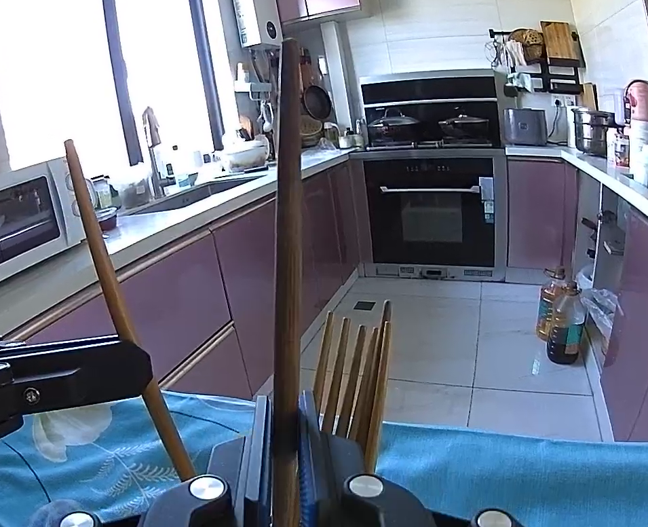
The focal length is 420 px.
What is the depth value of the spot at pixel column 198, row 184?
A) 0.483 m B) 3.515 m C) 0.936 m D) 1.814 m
D

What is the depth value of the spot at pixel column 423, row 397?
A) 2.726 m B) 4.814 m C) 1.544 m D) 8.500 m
C

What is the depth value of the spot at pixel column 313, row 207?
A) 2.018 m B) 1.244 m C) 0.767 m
A

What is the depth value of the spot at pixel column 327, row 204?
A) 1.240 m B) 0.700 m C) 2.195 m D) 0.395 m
C

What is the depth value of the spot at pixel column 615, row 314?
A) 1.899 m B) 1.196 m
B

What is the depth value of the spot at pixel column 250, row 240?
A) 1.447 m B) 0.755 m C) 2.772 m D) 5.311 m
A

